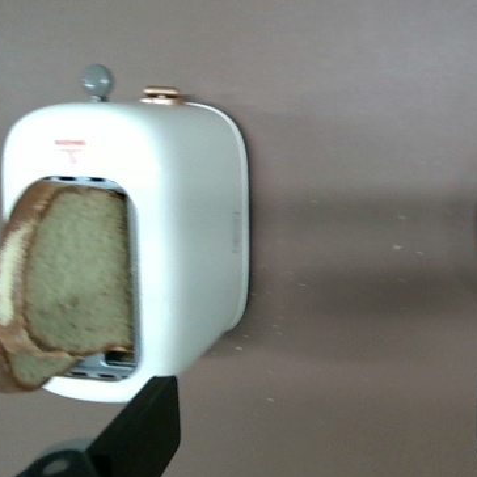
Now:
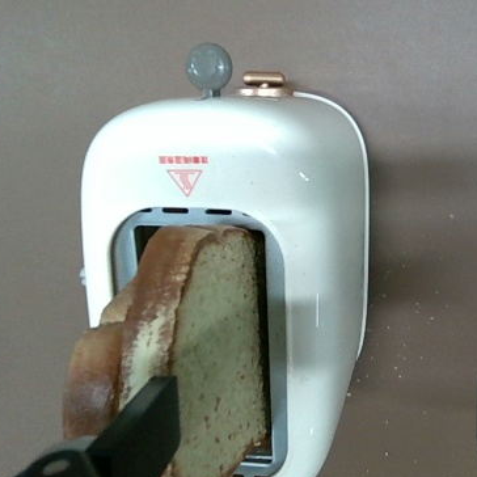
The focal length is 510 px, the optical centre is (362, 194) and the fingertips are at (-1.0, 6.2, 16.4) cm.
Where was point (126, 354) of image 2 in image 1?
[0, 251]
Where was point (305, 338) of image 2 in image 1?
[154, 270]
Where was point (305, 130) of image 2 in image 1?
[161, 124]
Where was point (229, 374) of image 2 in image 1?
[90, 286]
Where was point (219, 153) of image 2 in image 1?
[95, 139]
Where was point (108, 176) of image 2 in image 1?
[21, 153]
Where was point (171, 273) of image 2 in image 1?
[33, 204]
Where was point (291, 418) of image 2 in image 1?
[144, 329]
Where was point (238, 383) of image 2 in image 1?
[100, 296]
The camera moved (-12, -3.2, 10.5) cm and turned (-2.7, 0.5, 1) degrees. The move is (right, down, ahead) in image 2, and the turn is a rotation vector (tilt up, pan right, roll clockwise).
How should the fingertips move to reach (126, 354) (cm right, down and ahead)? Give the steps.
In image 1: (0, 251)
Lens distortion: small
Without the rotation = (0, 251) rotated by (2.7, -0.5, -1) degrees = (-4, 233)
Parallax in x = -4 - 126 = -130 px
Pixels from centre = -4 - 362 = -366 px
Depth = (focal length * move right - pixels from centre * move ahead) / parallax = (510 * (-12) - (-366) * 10.5) / (-130) = (-6120 - (-3843)) / (-130) = -2277 / (-130) = 17.5 cm
Right of the camera = (x - centre x) * depth / focal length = (126 - 362) * 17.5 / 510 = -8.1 cm
Down from the camera = (y - centre y) * depth / focal length = (354 - 194) * 17.5 / 510 = 5.5 cm
From the fingertips = (right, down, depth) - fingertips = (-8.1, 5.5, 17.5) - (-1.0, 6.2, 16.4) = (-7.1, -0.7, 1.1) cm
Between the fingers? no
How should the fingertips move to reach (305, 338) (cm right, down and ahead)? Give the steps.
In image 1: (154, 270)
Lens distortion: small
Without the rotation = (154, 270) rotated by (2.7, -0.5, -1) degrees = (151, 249)
Parallax in x = 151 - 305 = -154 px
Pixels from centre = 151 - 362 = -211 px
Depth = (focal length * move right - pixels from centre * move ahead) / parallax = (510 * (-12) - (-211) * 10.5) / (-154) = (-6120 - (-2215.5)) / (-154) = -3904.5 / (-154) = 25.4 cm
Right of the camera = (x - centre x) * depth / focal length = (305 - 362) * 25.4 / 510 = -2.8 cm
Down from the camera = (y - centre y) * depth / focal length = (338 - 194) * 25.4 / 510 = 7.2 cm
From the fingertips = (right, down, depth) - fingertips = (-2.8, 7.2, 25.4) - (-1.0, 6.2, 16.4) = (-1.8, 1.0, 9.0) cm
Between the fingers? no
